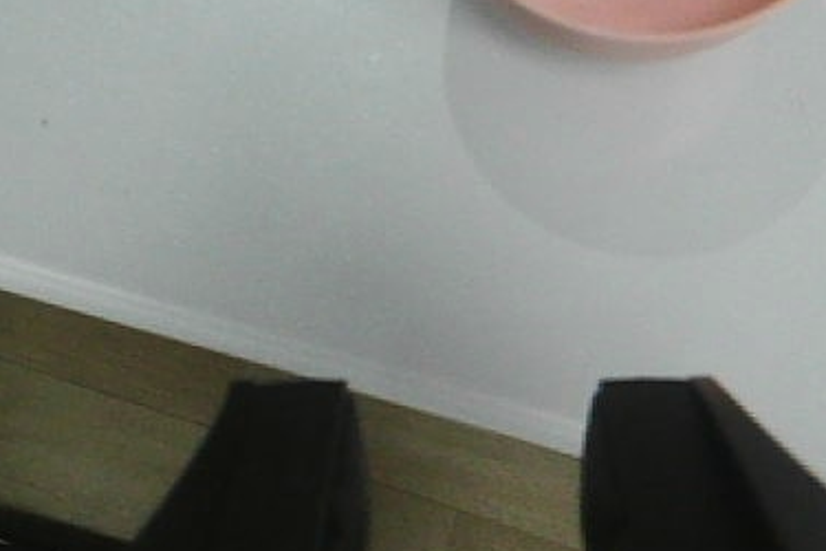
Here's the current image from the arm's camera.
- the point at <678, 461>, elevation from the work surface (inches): 9
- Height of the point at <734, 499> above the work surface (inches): 9
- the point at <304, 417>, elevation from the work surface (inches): 9
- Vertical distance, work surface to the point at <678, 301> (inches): 0
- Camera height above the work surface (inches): 13
